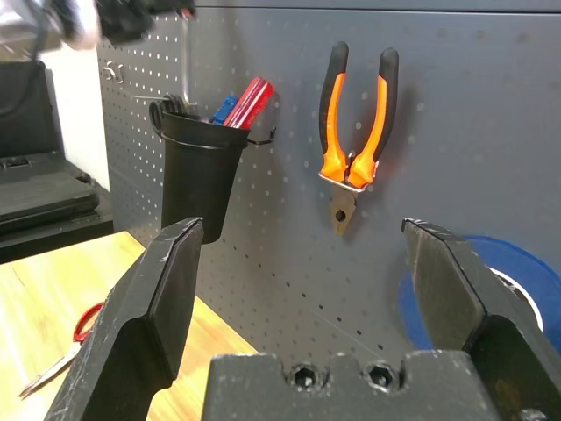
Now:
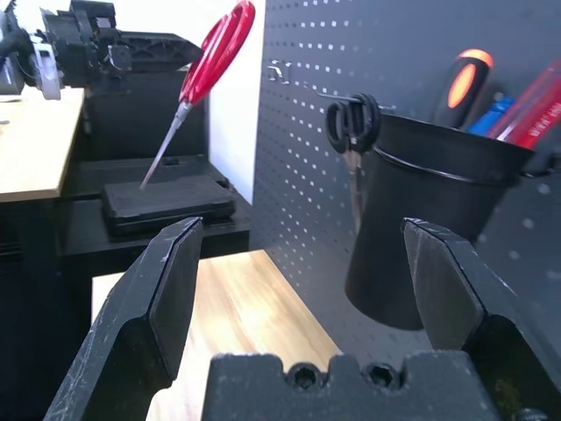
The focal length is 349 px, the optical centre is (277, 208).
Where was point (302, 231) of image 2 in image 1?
[153, 206]
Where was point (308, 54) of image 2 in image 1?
[135, 59]
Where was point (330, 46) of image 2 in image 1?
[150, 54]
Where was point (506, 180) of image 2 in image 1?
[233, 147]
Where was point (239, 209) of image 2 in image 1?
[102, 201]
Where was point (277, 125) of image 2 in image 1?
[120, 119]
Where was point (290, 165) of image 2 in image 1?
[136, 153]
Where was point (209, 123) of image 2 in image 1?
[58, 118]
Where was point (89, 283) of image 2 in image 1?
out of view
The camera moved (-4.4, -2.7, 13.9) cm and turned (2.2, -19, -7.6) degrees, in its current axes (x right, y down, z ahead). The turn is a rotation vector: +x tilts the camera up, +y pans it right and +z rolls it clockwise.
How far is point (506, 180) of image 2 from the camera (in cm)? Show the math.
Match in image 1: (233, 147)
Lens distortion: small
With the camera's turn undone = (233, 147) rotated by (-2.2, 19, 7.6) degrees = (357, 162)
Shift in x = 357 − 506 = -149 px
Pixels from centre = 357 − 277 = 80 px
Depth = (focal length × move right − pixels from centre × move ahead) ÷ shift = (349 × (-4.4) − 80 × 13.9) ÷ (-149) = (-1535.6 − 1112) ÷ (-149) = -2647.6 ÷ (-149) = 17.8 cm
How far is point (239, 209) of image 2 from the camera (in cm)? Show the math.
Match in image 1: (102, 201)
Lens distortion: small
With the camera's turn undone = (102, 201) rotated by (-2.2, 19, 7.6) degrees = (231, 201)
Shift in x = 231 − 239 = -8 px, too small to triangulate
Estimated depth ≈ 105.9 cm
